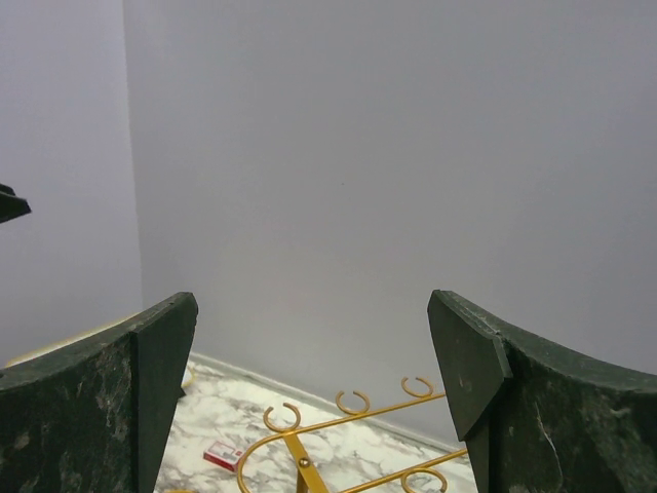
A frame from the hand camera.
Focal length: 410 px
I'd like the distance from the camera to the point at 18,100. (Unit: cm) Just the number. 75.7
checking depth order, the point at 55,155 or the point at 432,52 nearer the camera? point at 432,52
Tell me the distance from the camera to the point at 204,226. (Unit: cm) Just the number. 96.3
